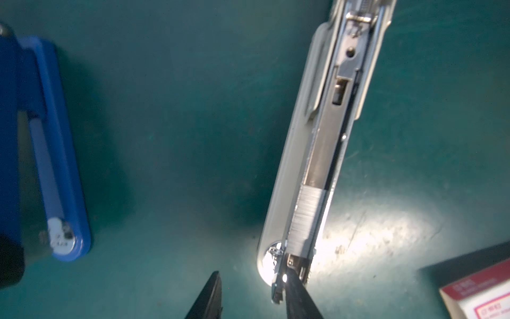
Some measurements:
### If x increases rightward in the image, is the image x of the small blue plastic stapler near (55,165) minus the image x of the long pale-grey stapler near (287,171) positive or negative?
A. negative
B. positive
A

### Spin the picture half a turn in its own plane. Which side of the small blue plastic stapler near (55,165) is the long pale-grey stapler near (287,171) on then, left or right?
A. left
B. right
A

